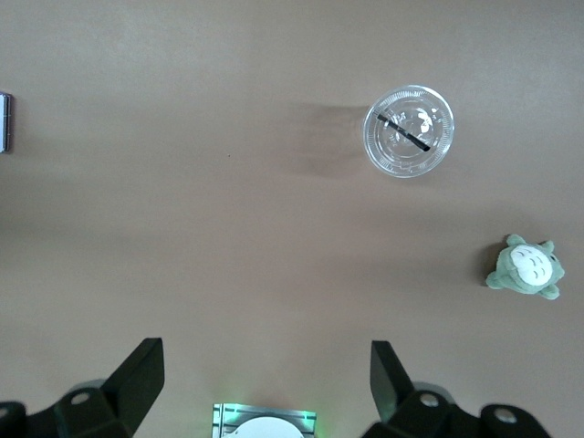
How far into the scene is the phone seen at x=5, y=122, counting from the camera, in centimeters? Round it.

50 cm

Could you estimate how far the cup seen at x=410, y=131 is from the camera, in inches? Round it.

15 in

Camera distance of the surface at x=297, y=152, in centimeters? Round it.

53 cm

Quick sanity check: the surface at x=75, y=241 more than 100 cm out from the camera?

No

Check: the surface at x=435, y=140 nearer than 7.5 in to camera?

No

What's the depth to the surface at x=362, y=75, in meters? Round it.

0.49 m

